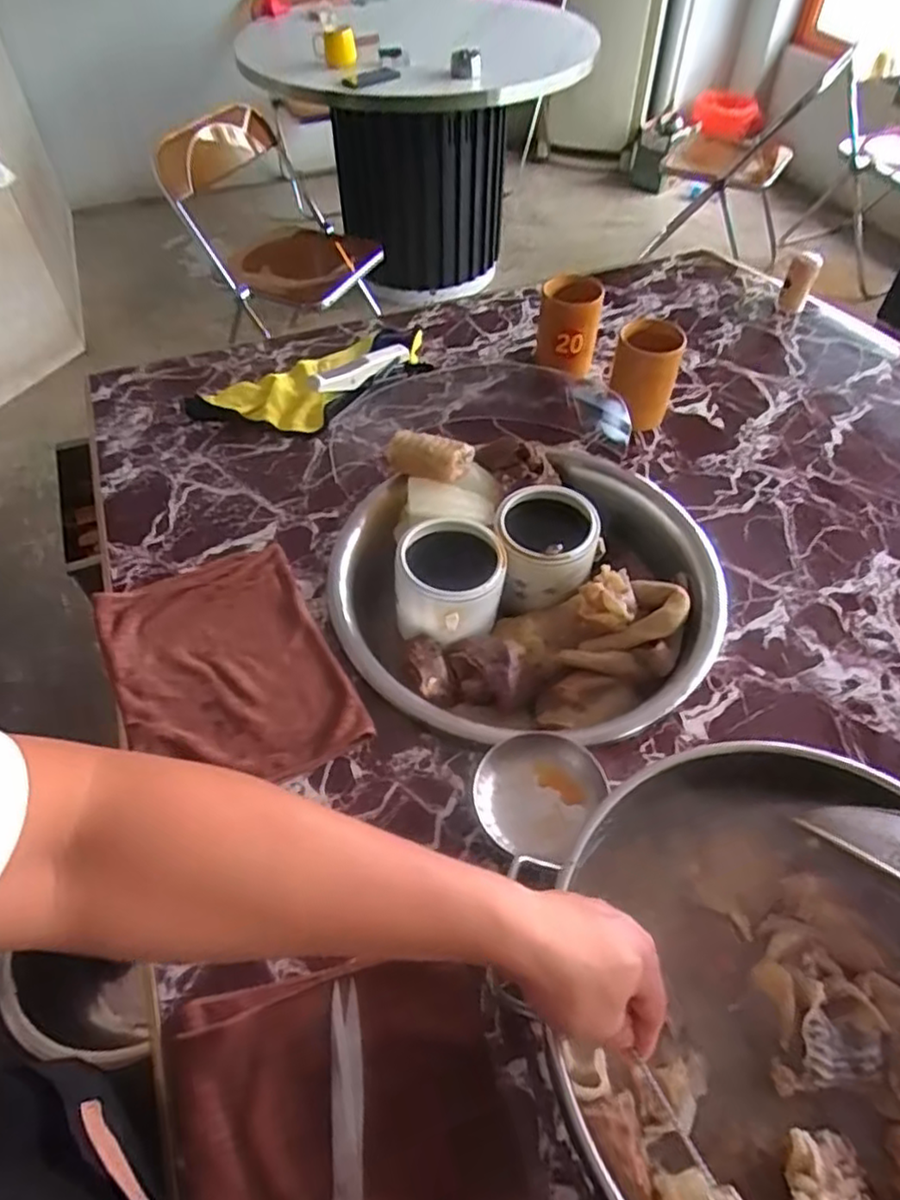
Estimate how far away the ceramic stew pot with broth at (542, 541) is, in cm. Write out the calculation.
Endpoints: (539, 484), (539, 610)
Real size: about 15.9 cm
Size in the image = 610 - 484 = 126 px
Focal length: about 690 px
Depth = focal length * real size / size in the image = 690 * 15.9 / 126 = 87.1 cm
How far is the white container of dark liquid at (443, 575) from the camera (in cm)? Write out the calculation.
Endpoints: (448, 519), (448, 646)
Real size: about 15.2 cm
Size in the image = 646 - 519 = 127 px
Depth = focal length * real size / size in the image = 690 * 15.2 / 127 = 82.6 cm
